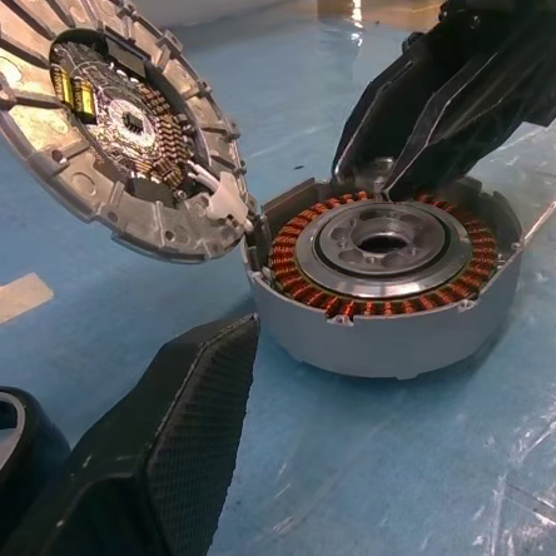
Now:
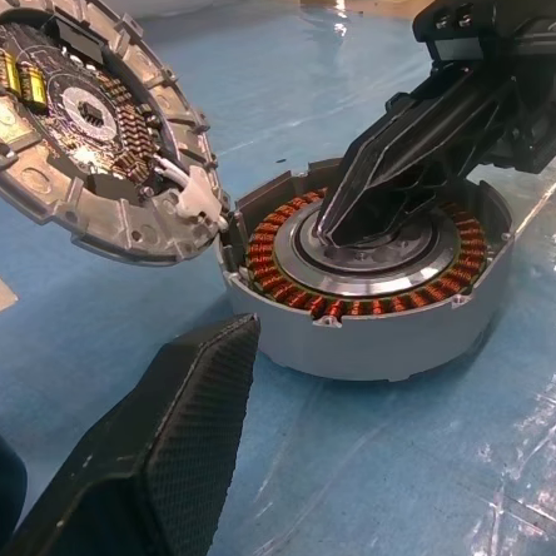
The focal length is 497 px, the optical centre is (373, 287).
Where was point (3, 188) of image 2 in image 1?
[56, 190]
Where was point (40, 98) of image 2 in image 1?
[89, 109]
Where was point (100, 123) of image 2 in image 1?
[141, 131]
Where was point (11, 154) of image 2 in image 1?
[64, 160]
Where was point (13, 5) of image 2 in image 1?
[69, 26]
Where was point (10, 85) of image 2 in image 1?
[65, 98]
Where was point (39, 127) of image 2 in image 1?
[88, 135]
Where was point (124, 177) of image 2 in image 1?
[160, 181]
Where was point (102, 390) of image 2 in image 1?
[132, 379]
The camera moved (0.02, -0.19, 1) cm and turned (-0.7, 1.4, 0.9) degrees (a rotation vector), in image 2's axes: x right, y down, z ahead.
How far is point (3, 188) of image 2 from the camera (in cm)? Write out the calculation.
Same point in image 1: (56, 190)
Lens distortion: too large to triangulate
Depth ≈ 9.5 cm
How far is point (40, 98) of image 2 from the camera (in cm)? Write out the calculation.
Same point in image 1: (89, 109)
Lens distortion: too large to triangulate
Depth ≈ 11.4 cm
